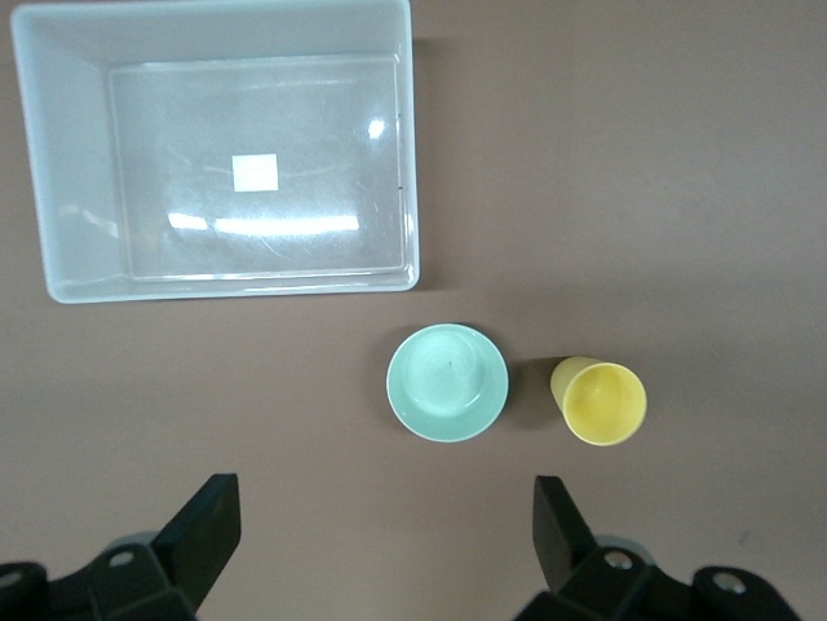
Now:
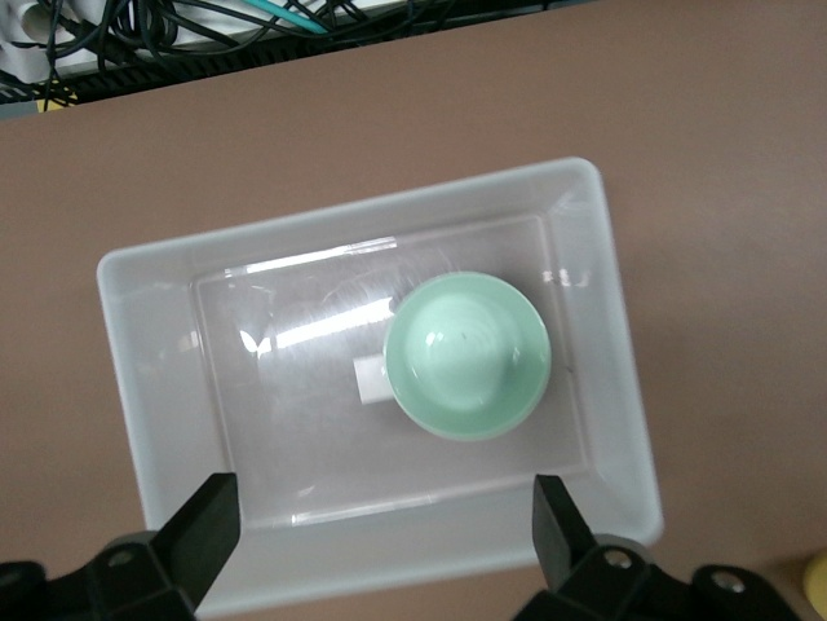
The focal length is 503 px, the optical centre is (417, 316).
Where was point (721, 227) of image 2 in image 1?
[541, 94]
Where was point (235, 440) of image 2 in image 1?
[133, 208]
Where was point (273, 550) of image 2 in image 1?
[149, 289]
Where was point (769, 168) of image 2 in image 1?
[586, 53]
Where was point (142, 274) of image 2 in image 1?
[57, 38]
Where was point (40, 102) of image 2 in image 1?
out of view
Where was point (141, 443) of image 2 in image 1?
[43, 165]
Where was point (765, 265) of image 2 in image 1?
[569, 132]
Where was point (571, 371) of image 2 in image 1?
[405, 192]
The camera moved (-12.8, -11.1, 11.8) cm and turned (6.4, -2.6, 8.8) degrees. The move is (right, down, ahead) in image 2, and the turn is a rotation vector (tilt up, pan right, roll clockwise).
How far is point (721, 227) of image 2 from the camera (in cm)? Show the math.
Same point in image 1: (541, 94)
Lens distortion: small
Corrected for the turn = (541, 94) rotated by (-6.4, 2.6, -8.8) degrees = (529, 139)
Shift in x = 529 - 721 = -192 px
Pixels from centre = 529 - 417 = 112 px
Depth = (focal length * move right - pixels from centre * move ahead) / shift = (503 * (-12.8) - 112 * 11.8) / (-192) = (-6438.4 - 1321.6) / (-192) = -7760 / (-192) = 40.4 cm
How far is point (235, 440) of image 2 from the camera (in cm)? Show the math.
Same point in image 1: (133, 208)
Lens distortion: small
Corrected for the turn = (133, 208) rotated by (-6.4, 2.6, -8.8) degrees = (157, 308)
Shift in y = 308 - 440 = -132 px
Pixels from centre = 308 - 316 = -8 px
Depth = (focal length * move down - pixels from centre * move ahead) / shift = (503 * (-11.1) - (-8) * 11.8) / (-132) = (-5583.3 - (-94.4)) / (-132) = -5488.9 / (-132) = 41.6 cm
